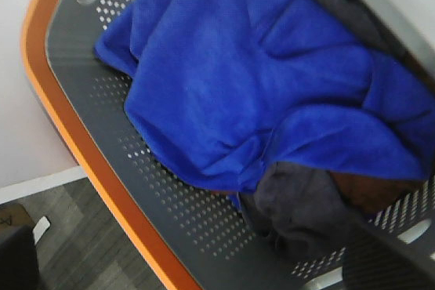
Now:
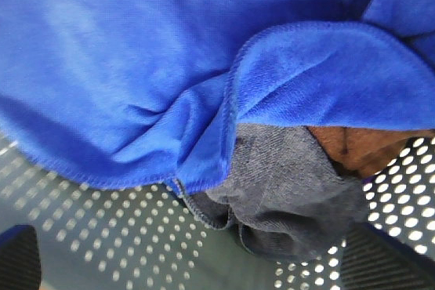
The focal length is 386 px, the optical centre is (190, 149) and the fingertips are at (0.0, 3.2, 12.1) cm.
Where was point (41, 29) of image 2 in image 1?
[179, 90]
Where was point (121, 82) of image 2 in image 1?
[216, 126]
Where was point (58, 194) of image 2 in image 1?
[165, 181]
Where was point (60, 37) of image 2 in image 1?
[188, 96]
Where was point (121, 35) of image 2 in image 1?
[222, 100]
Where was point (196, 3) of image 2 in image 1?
[267, 88]
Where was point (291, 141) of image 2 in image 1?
[316, 177]
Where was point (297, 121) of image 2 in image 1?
[321, 165]
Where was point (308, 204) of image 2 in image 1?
[322, 223]
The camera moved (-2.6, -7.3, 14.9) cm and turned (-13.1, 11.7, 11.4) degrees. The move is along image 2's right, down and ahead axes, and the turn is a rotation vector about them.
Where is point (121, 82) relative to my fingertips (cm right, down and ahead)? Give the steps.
In image 1: (216, 126)
Lens distortion: small
With the camera's turn undone = (216, 126) rotated by (13.1, -11.7, -11.4) degrees = (122, 37)
Parallax in y = 37 − 82 = -45 px
Pixels from centre = 37 − 149 = -112 px
Depth = (focal length × move down − pixels from centre × move ahead) ÷ parallax = (386 × (-7.3) − (-112) × 14.9) ÷ (-45) = (-2817.8 − (-1668.8)) ÷ (-45) = -1149 ÷ (-45) = 25.5 cm
Right of the camera = (x − centre x) × depth ÷ focal length = (121 − 190) × 25.5 ÷ 386 = -4.6 cm
Down from the camera = (y − centre y) × depth ÷ focal length = (82 − 149) × 25.5 ÷ 386 = -4.4 cm
From the fingertips = (right, down, depth) − fingertips = (-4.6, -4.4, 25.5) − (0.0, 3.2, 12.1) = (-4.6, -7.6, 13.4) cm
Between the fingers? no
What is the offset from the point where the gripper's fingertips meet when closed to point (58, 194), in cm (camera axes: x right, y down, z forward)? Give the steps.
In image 1: (165, 181)
Lens distortion: small
With the camera's turn undone = (165, 181) rotated by (13.1, -11.7, -11.4) degrees = (82, 105)
Parallax in y = 105 − 194 = -89 px
Pixels from centre = 105 − 149 = -44 px
Depth = (focal length × move down − pixels from centre × move ahead) ÷ parallax = (386 × (-7.3) − (-44) × 14.9) ÷ (-89) = (-2817.8 − (-655.6)) ÷ (-89) = -2162.2 ÷ (-89) = 24.3 cm
Right of the camera = (x − centre x) × depth ÷ focal length = (58 − 190) × 24.3 ÷ 386 = -8.3 cm
Down from the camera = (y − centre y) × depth ÷ focal length = (194 − 149) × 24.3 ÷ 386 = 2.8 cm
From the fingertips = (right, down, depth) − fingertips = (-8.3, 2.8, 24.3) − (0.0, 3.2, 12.1) = (-8.3, -0.4, 12.2) cm
Between the fingers? no
